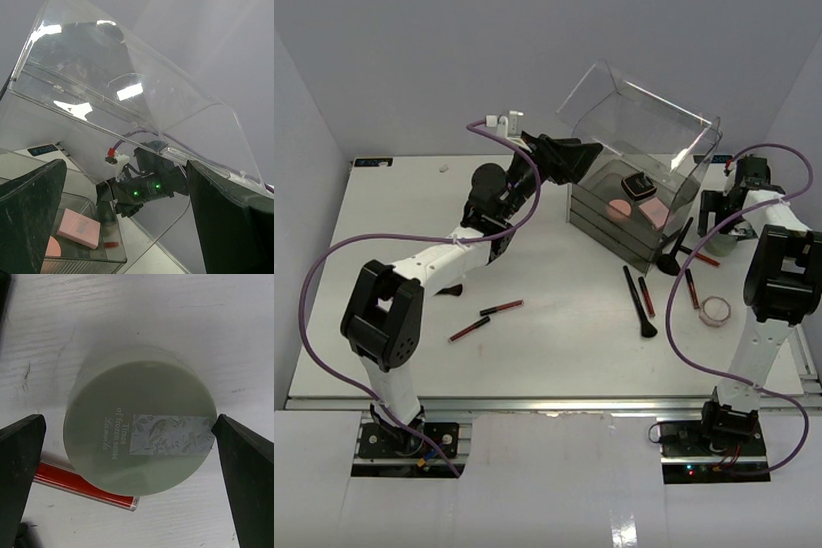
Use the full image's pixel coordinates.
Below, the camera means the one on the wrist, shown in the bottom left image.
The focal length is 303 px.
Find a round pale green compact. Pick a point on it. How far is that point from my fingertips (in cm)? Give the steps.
Where the fingertips would meet: pixel (129, 423), depth ≈ 14.9 cm
Round pale green compact: pixel (140, 432), depth ≈ 14.8 cm
Ahead = object depth - fingertip depth = 14.8 - 14.9 = -0.1 cm
Right of the fingertips ≈ 0.5 cm
Down from the fingertips ≈ 0.4 cm
Straight-line distance = sqrt(ahead^2 + right^2 + down^2) = sqrt((-0.1)^2 + 0.5^2 + 0.4^2) = 0.6 cm
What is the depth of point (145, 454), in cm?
15.3
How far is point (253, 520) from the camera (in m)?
0.10
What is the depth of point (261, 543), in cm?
9.7
